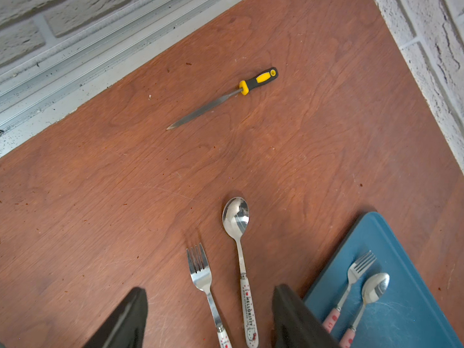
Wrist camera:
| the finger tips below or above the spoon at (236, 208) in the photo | below |
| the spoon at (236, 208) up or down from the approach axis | down |
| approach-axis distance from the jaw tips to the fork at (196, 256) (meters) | 0.126 |
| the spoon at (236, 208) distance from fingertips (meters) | 0.170 |
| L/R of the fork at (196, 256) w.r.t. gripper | left |
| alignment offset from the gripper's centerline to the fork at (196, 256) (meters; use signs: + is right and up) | -0.020, -0.118 |
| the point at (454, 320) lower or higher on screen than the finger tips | lower |
